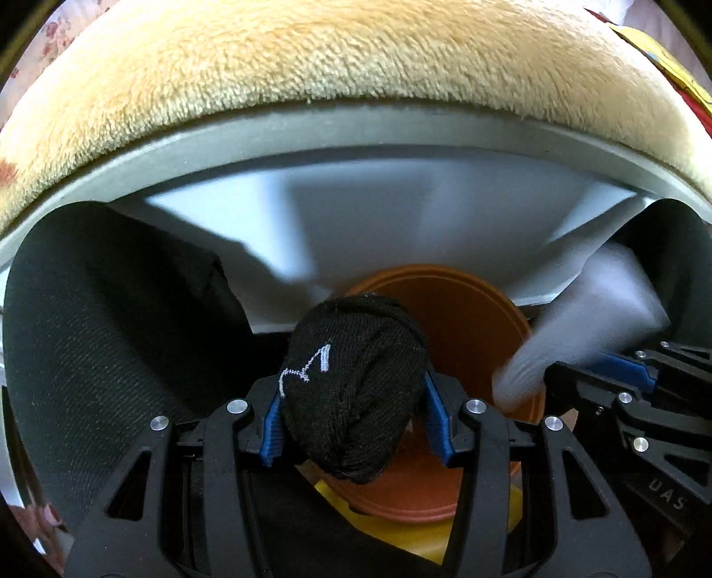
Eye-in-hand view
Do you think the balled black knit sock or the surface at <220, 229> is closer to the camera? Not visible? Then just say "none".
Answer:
In the comparison between the balled black knit sock and the surface at <220, 229>, the closer to the camera is the balled black knit sock.
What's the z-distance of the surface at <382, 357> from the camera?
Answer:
In camera coordinates, the surface at <382, 357> has a depth of 78 mm.
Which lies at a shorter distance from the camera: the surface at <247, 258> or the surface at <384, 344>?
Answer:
Comparing the surface at <247, 258> and the surface at <384, 344>, the smaller distance from the camera belongs to the surface at <384, 344>.
